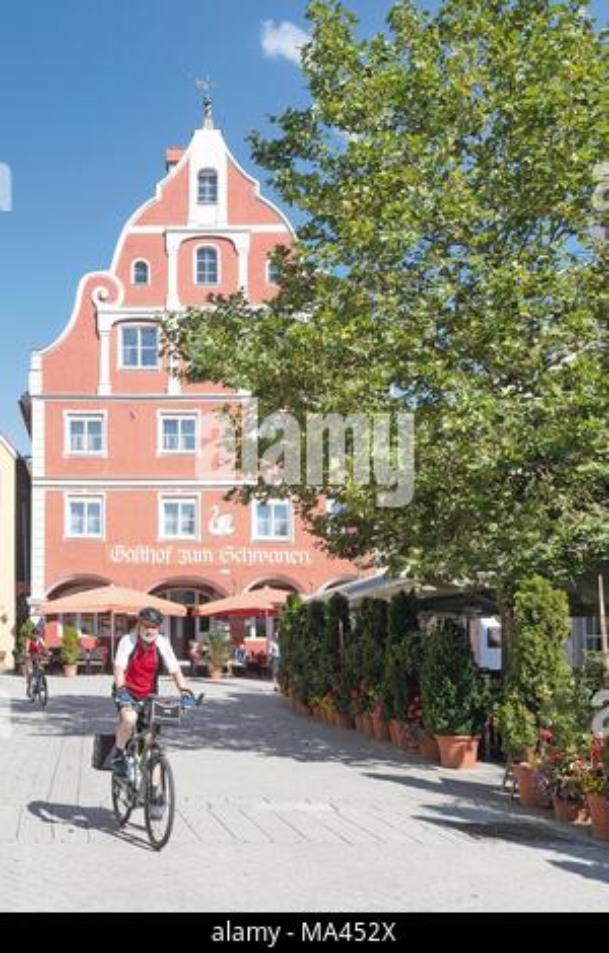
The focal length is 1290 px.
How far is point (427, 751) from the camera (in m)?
15.88
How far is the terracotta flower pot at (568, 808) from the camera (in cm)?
1110.2
